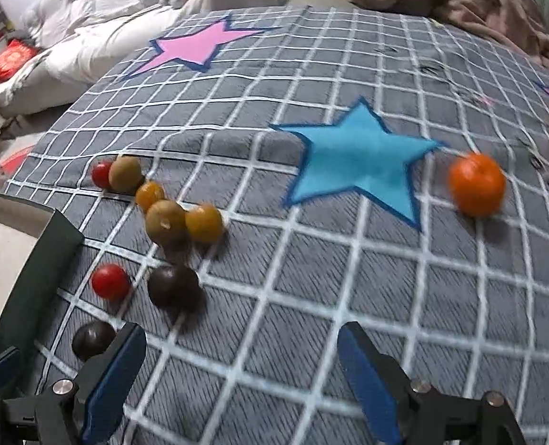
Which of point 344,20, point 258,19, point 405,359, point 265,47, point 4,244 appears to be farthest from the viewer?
point 258,19

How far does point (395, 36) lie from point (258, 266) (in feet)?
1.217

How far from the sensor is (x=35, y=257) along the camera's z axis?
14.5 centimetres

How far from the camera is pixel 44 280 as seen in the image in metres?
0.154

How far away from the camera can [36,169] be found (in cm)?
26.1

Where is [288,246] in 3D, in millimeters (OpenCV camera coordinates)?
(8, 13, 161)

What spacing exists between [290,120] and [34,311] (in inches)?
9.44

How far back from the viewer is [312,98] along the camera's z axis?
0.783 ft

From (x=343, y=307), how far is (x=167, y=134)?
20.2 centimetres

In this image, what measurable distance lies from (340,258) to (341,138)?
8.9 cm

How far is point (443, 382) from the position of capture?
10.9cm

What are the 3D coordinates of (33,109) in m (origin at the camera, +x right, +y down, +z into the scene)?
(-1.735, -0.914, 1.502)

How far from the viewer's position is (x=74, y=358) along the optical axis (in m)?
0.134

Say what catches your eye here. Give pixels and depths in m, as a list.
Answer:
- plum (174, 286): 0.135 m
- mandarin (476, 184): 0.139 m

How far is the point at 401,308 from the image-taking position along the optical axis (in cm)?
13.4

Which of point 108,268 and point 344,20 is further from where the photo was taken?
point 344,20

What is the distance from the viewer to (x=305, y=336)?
13.3 centimetres

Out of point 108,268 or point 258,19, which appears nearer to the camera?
point 108,268
